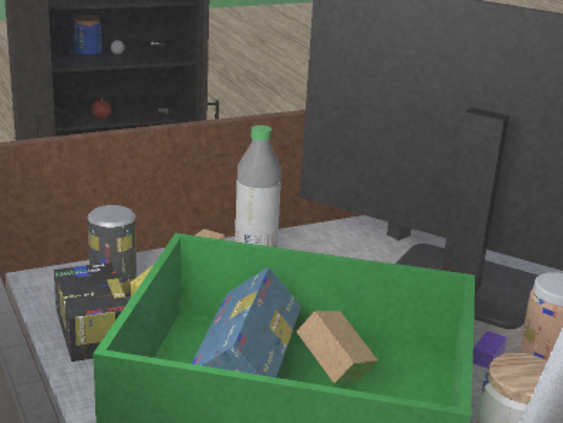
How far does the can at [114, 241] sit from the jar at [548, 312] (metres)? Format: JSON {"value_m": 0.58}
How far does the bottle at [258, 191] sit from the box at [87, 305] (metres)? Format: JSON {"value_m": 0.34}
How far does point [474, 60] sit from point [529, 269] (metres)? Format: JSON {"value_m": 0.38}
